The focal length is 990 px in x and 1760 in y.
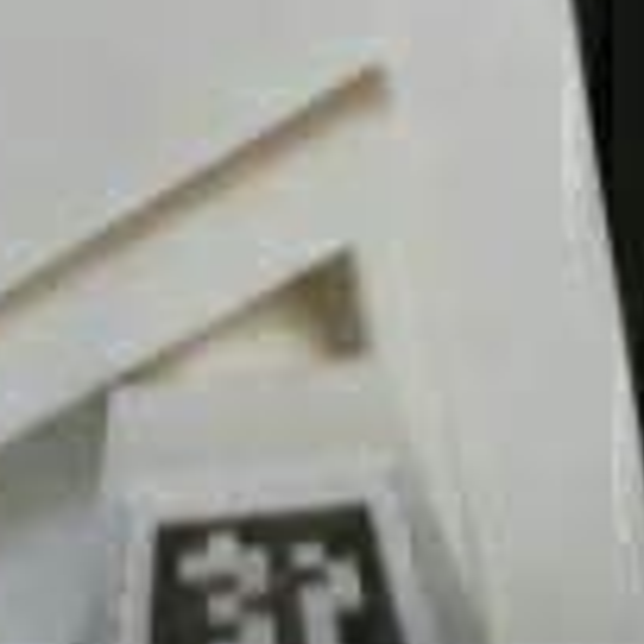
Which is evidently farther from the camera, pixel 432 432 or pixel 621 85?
pixel 621 85

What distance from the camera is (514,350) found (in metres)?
0.12

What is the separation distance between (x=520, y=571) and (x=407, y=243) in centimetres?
2.6

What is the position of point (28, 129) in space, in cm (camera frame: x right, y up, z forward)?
(-3.2, 1.2, 10.6)

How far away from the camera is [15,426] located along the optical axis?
0.11 m

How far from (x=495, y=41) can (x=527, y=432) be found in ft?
0.08

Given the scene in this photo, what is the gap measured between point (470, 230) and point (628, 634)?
33 millimetres

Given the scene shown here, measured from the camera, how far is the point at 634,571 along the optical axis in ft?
0.40

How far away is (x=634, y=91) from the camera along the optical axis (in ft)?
0.47

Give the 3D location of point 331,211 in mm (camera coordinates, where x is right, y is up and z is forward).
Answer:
(1, 7, 111)

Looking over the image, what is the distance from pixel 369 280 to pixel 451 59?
0.02 meters

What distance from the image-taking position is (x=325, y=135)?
0.11 meters

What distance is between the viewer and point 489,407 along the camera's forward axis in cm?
11.6

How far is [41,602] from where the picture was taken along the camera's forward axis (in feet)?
0.47

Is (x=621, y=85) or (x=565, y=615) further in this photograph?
(x=621, y=85)

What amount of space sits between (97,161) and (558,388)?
0.176ft

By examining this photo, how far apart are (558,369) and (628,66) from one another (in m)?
0.04

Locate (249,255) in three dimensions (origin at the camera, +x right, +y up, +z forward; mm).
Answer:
(-8, 4, 110)

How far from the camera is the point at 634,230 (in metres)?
0.15

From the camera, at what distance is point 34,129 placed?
0.346ft
